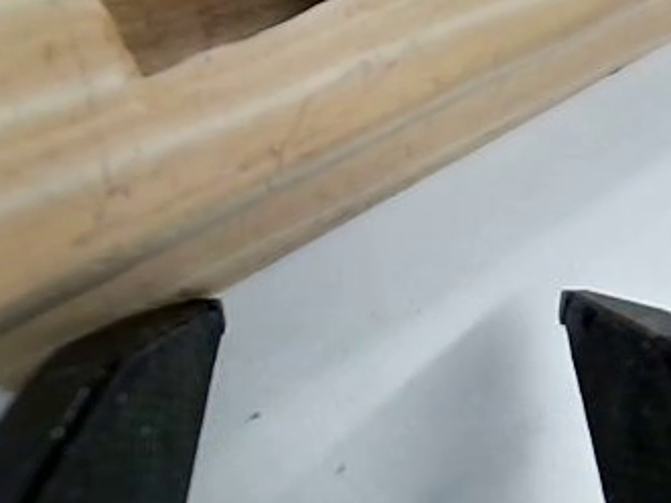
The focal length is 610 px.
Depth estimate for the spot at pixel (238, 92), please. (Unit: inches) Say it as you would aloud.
three inches
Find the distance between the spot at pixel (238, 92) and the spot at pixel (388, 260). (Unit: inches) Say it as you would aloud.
two inches
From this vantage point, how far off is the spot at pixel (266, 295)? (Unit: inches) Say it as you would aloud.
four inches
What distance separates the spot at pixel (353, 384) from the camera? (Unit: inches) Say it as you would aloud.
four inches
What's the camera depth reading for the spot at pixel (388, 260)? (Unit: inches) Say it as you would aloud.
five inches
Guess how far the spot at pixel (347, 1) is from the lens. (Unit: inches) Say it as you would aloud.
three inches
